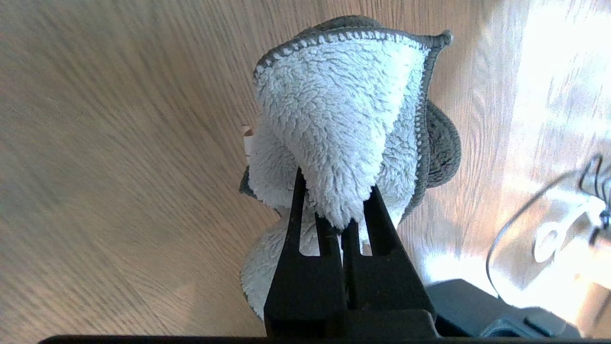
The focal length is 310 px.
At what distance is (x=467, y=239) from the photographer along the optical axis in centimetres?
59.8

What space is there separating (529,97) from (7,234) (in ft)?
2.393

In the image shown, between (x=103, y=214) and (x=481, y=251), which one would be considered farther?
(x=481, y=251)

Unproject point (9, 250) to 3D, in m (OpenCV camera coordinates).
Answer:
(-0.211, 0.053, 0.218)

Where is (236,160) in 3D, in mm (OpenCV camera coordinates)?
(-65, -15, 289)

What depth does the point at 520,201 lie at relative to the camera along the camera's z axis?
70.0 centimetres

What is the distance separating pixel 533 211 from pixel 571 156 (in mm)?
174

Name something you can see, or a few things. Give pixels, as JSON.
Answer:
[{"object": "cloth", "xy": [334, 123]}]

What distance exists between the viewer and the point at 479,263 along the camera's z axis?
2.151 feet

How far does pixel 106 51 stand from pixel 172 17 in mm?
52

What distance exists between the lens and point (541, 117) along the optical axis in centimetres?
61.3

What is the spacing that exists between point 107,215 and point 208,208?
0.265 feet

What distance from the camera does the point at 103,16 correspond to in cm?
20.6

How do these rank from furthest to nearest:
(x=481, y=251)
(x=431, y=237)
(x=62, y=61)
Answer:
(x=481, y=251) → (x=431, y=237) → (x=62, y=61)

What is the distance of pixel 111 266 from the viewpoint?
10.20 inches

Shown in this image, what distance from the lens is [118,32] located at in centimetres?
21.3

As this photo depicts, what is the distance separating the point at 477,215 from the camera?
1.964ft

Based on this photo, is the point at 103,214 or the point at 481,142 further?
the point at 481,142
